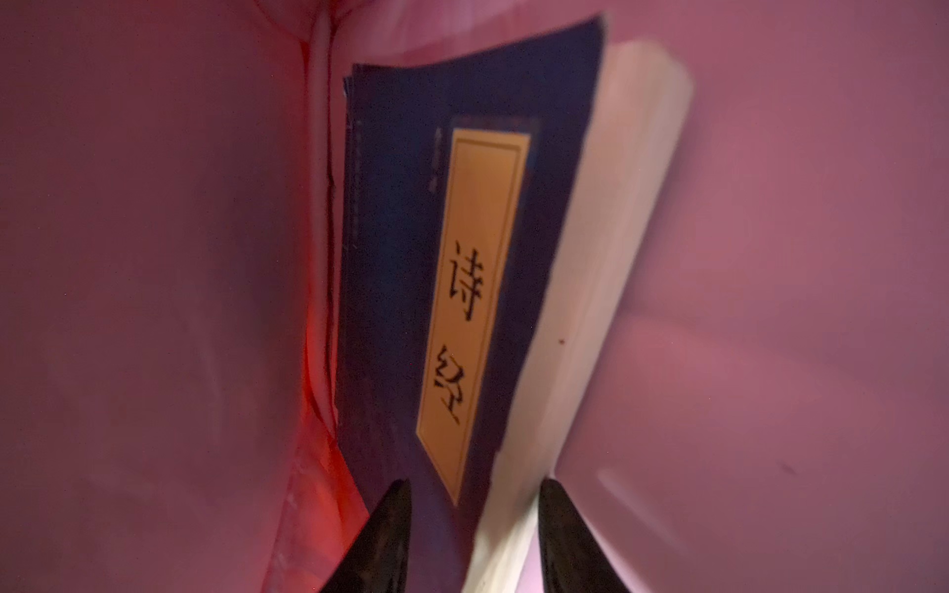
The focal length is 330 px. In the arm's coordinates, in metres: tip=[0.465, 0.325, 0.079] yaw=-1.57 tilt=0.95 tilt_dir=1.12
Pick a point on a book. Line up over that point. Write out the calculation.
Book: at (391, 257)
Where the gripper would land: (479, 491)
Offset right in the image ~ -0.052 m
Offset up in the image ~ 0.064 m
Image right, in the arm's axes = (cos(yaw), sin(yaw)) = (cos(-1.57), sin(-1.57)) = (0.001, -1.000)
Image up, in the arm's axes = (-sin(yaw), cos(yaw)) = (1.000, 0.001)
Move = offset right * image right + offset up * image up = -0.052 * (0.001, -1.000) + 0.064 * (1.000, 0.001) = (0.064, 0.052) m
New position = tip + move = (0.465, 0.325) + (0.064, 0.052) = (0.529, 0.377) m
Length of the move = sqrt(0.064**2 + 0.052**2) = 0.082 m
Lined up before moving (within 0.02 m)? 0.082 >= 0.02, so no
